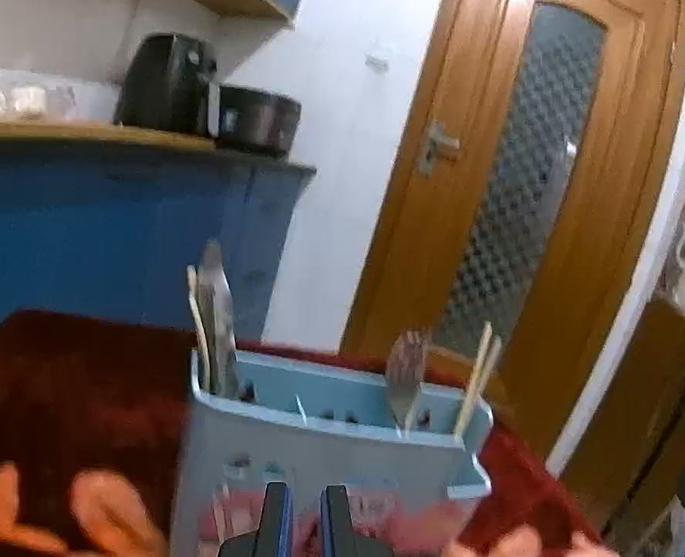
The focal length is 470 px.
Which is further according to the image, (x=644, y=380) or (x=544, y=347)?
(x=544, y=347)

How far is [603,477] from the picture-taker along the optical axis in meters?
1.13

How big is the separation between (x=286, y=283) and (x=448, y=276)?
575 millimetres

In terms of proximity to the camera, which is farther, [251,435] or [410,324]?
[410,324]

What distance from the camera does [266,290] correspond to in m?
1.66

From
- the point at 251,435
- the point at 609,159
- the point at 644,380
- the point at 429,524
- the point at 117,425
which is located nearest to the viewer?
the point at 251,435

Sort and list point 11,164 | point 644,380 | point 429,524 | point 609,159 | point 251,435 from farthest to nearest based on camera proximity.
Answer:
point 609,159
point 644,380
point 11,164
point 429,524
point 251,435

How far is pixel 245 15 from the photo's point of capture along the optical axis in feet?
5.15

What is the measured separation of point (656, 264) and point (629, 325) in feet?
0.74

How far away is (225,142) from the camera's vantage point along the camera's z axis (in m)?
1.39

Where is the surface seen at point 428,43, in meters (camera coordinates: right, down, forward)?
(0.290, -0.796, 1.440)

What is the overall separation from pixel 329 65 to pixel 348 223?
57.0 centimetres

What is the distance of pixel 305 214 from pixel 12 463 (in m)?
1.46

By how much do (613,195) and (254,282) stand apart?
1.22 meters

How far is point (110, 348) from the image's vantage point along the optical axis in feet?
1.42

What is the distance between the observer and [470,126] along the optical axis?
4.767 feet

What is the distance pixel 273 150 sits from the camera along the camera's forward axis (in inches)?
57.89

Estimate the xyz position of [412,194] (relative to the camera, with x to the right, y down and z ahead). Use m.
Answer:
(0.227, -0.279, 1.536)

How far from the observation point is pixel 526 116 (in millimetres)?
1406

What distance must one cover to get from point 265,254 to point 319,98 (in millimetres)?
581

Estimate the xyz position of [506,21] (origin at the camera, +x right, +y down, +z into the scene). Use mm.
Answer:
(546, -879, 1360)

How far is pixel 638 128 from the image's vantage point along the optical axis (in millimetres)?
1302

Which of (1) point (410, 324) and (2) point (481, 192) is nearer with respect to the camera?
(2) point (481, 192)
